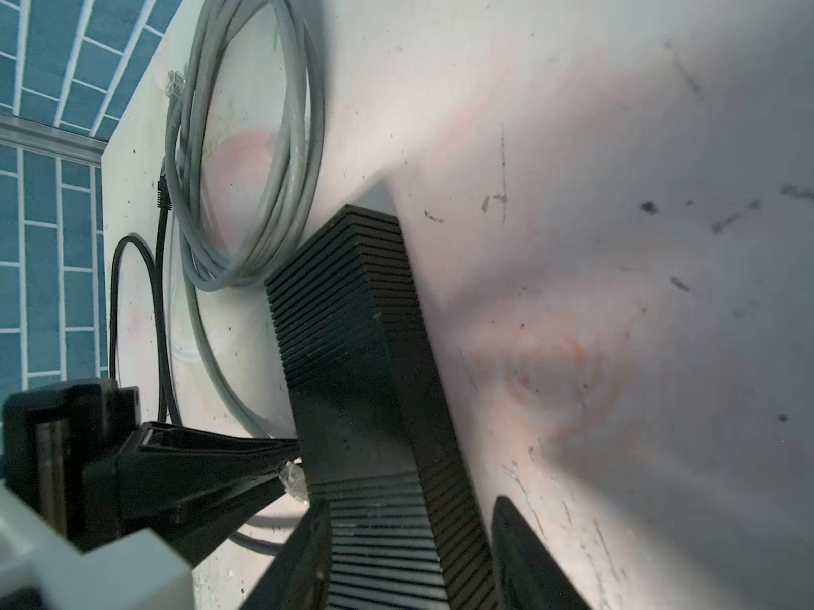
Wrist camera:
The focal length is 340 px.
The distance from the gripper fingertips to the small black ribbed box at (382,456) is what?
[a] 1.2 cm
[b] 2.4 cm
b
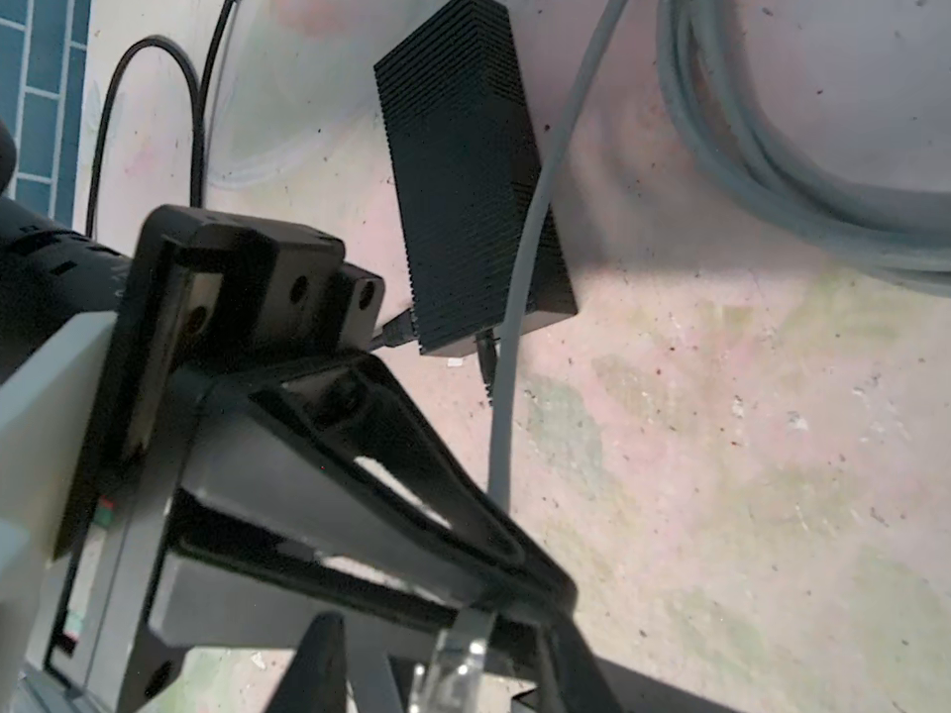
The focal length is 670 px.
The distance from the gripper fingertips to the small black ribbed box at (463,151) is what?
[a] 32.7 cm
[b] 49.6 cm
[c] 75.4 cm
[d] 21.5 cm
d
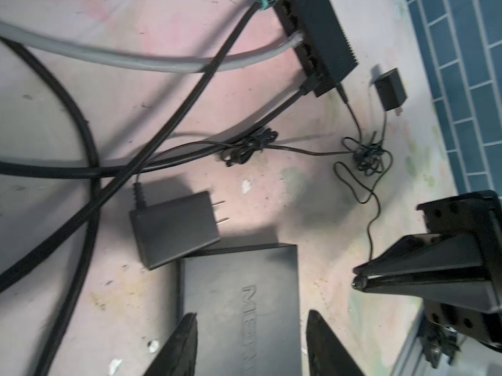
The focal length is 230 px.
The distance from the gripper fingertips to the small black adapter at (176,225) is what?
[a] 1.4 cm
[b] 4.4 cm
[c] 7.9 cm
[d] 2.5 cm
c
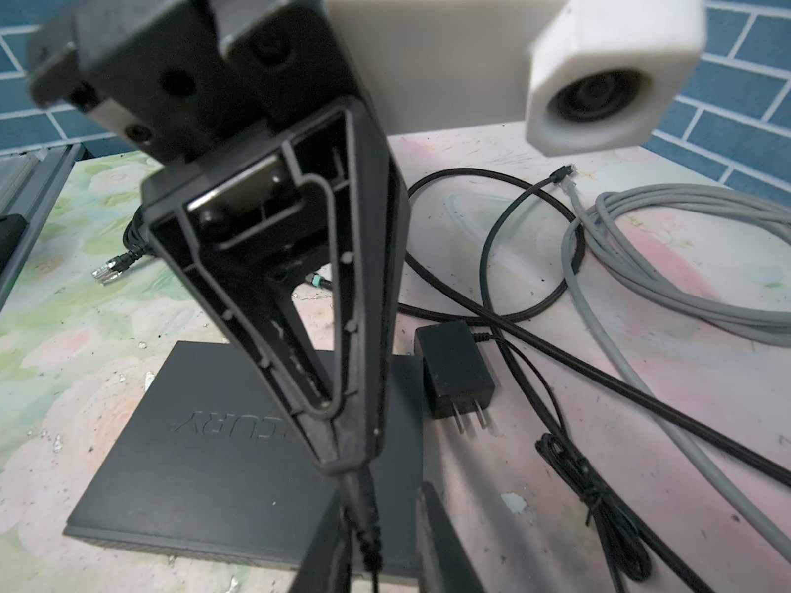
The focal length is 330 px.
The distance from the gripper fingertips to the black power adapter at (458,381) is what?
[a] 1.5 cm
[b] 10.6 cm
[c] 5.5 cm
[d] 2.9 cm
b
